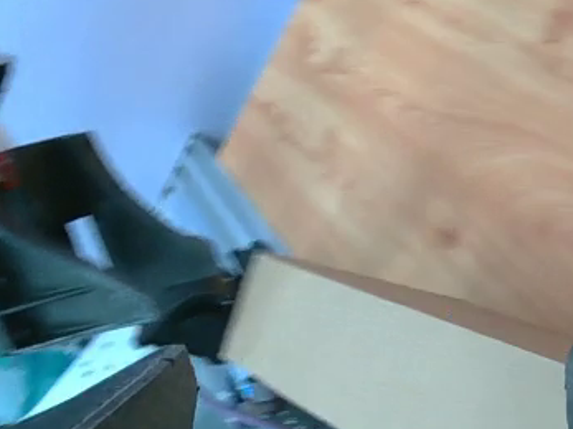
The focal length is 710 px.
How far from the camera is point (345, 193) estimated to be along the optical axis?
61.7 centimetres

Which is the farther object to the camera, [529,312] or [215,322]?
[529,312]

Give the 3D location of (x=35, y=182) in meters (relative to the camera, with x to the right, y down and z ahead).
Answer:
(-0.138, -0.017, 0.420)

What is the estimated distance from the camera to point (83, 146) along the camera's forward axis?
0.442 m

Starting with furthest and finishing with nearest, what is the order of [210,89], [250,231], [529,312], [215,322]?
[210,89], [250,231], [529,312], [215,322]

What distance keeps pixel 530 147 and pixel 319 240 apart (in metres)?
0.220

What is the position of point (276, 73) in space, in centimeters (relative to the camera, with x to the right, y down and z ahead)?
(-0.7, -14.4, 75.0)

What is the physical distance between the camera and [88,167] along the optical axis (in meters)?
0.436

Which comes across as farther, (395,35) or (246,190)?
(246,190)

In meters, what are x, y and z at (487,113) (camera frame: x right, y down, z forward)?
(0.149, -0.075, 0.514)

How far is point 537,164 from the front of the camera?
46.7 cm

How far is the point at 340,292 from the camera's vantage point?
0.319 metres

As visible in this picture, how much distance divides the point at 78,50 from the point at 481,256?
0.477 m

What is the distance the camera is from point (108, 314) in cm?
36.9

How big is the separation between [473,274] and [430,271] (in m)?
0.040

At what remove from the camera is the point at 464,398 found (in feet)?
0.826

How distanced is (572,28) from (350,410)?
0.320m

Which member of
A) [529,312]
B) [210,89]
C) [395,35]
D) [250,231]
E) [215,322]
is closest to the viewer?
[215,322]

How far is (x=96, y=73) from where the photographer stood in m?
0.777

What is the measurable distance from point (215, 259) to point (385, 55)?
28.7 centimetres

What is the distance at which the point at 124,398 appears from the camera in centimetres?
11.2

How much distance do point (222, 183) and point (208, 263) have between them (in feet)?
1.211
